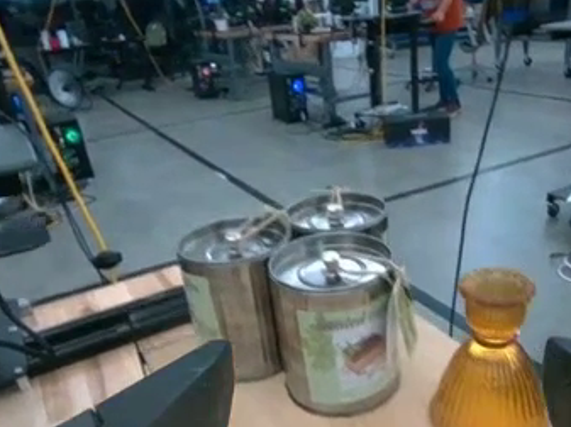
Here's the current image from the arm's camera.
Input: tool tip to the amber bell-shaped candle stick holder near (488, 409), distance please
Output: about 21.3 cm
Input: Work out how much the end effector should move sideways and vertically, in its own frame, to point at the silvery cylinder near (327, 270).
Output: left: 1.8 cm, down: 5.7 cm
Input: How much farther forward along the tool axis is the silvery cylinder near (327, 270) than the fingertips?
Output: about 20.1 cm
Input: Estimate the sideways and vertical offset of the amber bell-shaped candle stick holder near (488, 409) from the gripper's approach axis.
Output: right: 7.1 cm, down: 12.2 cm
